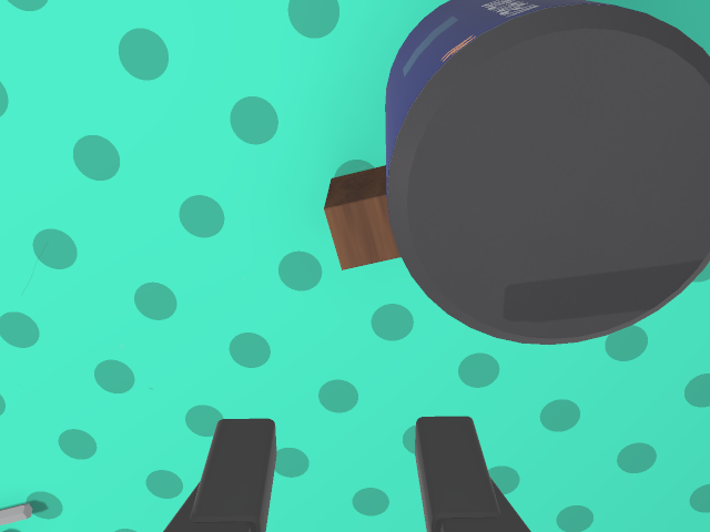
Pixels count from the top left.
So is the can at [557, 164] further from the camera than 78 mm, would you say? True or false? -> True.
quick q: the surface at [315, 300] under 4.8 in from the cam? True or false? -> False.
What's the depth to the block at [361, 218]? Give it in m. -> About 0.217 m.
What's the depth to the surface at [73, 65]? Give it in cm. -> About 23.5 cm from the camera.
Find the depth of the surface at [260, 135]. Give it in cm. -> About 24.3 cm from the camera.
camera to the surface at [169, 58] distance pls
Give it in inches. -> Estimated at 9.2 in.
